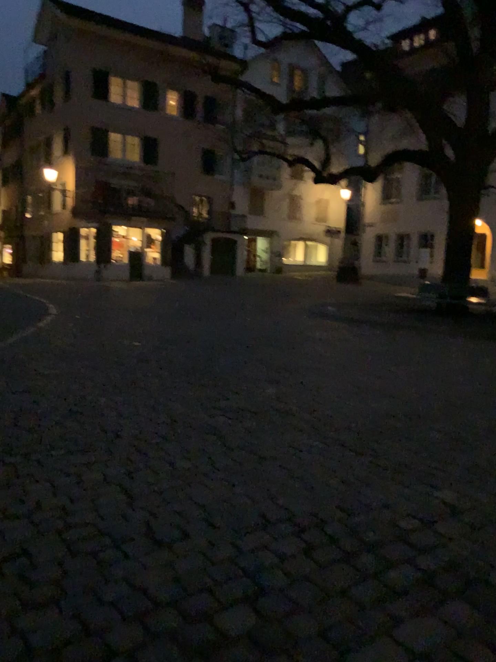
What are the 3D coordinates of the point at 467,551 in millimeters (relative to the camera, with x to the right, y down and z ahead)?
(1011, 1040, 2480)

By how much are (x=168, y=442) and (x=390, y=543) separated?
5.62 ft

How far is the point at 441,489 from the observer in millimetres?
3146

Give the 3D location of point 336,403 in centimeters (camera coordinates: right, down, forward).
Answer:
(81, 72, 491)

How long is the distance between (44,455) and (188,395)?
5.63 ft

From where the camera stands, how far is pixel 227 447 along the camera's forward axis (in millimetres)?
3672

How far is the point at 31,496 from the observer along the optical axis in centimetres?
280

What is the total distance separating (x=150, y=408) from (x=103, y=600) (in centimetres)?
249

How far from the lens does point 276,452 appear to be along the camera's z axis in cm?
362

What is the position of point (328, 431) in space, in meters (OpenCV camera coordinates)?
(0.61, 0.82, 4.10)

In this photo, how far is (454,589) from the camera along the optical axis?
2.19 meters

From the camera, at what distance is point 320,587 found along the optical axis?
2166 millimetres

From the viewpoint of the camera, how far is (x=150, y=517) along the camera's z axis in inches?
104

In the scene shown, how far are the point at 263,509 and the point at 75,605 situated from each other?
42.6 inches

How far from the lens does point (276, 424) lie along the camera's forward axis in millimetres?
4234

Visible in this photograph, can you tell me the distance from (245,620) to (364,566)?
641 mm

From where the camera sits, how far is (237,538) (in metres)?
2.49
